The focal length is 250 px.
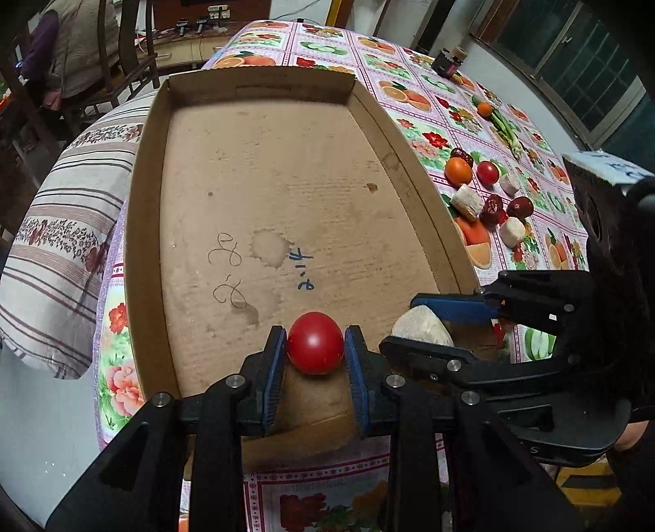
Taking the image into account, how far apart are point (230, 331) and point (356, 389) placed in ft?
0.27

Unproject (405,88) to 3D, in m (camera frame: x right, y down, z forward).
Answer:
(0.149, -0.296, 0.317)

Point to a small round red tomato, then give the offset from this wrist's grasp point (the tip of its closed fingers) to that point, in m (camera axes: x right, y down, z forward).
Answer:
[315, 343], offset (0.000, 0.001, -0.014)

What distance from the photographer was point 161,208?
0.497ft

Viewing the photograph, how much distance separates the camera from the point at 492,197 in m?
0.22

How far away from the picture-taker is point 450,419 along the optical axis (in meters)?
0.06

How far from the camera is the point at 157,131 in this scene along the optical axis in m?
0.15

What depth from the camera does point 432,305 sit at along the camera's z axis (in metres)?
0.15

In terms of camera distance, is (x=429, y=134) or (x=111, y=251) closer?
(x=111, y=251)

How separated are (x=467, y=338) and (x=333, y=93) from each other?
0.28 m

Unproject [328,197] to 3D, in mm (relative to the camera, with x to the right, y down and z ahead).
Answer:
(10, -54, 187)

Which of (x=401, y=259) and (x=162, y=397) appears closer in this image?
(x=162, y=397)

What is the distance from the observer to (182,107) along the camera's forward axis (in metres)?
0.19

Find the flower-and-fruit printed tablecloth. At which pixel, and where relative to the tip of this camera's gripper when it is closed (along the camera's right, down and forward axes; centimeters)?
[414,96], offset (15.6, -30.6, 17.9)

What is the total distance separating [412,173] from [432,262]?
0.08 metres

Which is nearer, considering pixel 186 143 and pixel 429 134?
pixel 186 143

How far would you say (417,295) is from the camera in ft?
0.53

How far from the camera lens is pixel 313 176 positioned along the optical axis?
0.19m

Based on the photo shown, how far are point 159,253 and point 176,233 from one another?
18 mm

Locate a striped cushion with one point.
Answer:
(62,229)
